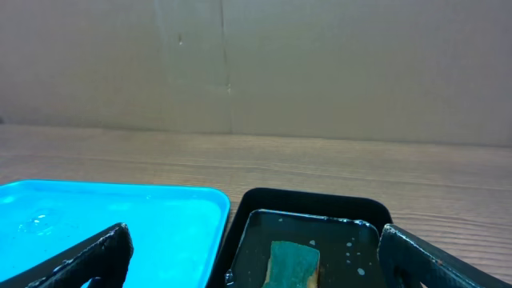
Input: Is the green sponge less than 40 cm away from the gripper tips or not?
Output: Yes
